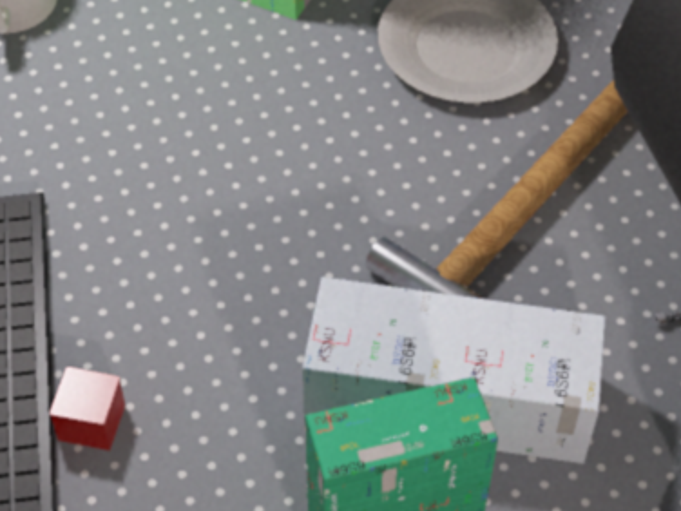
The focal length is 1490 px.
Query: Not the pixel distance, the real one: how far is the plate at (468, 37) from the box at (397, 488)?
(a) 500 mm
(b) 286 mm
Result: a
Query: Tell me how far into the scene the plate at (468, 37) sits, measured from the camera.
(a) 3101 mm
(b) 1209 mm
(c) 1936 mm
Result: b
Query: Estimate the distance between the camera and the box at (397, 488).
(a) 214 mm
(b) 523 mm
(c) 335 mm
(d) 818 mm
Result: d
Query: does point (415, 278) sit further than 3000 mm away from the lens
(a) No
(b) Yes
Result: a
